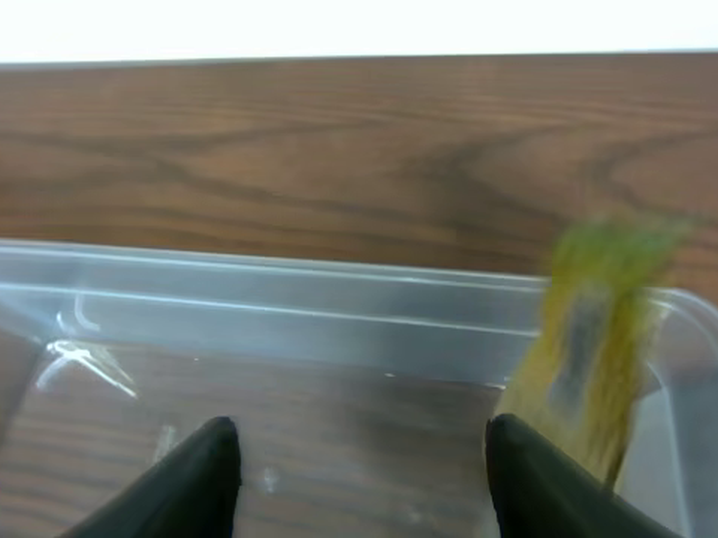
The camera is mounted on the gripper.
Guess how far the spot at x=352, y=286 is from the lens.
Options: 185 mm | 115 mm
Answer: 185 mm
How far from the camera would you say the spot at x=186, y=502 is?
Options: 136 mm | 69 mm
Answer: 69 mm
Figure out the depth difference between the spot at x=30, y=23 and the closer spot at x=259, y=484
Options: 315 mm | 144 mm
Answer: 144 mm
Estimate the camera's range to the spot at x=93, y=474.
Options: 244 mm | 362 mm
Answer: 244 mm
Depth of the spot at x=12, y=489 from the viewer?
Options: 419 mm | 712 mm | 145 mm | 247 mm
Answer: 247 mm
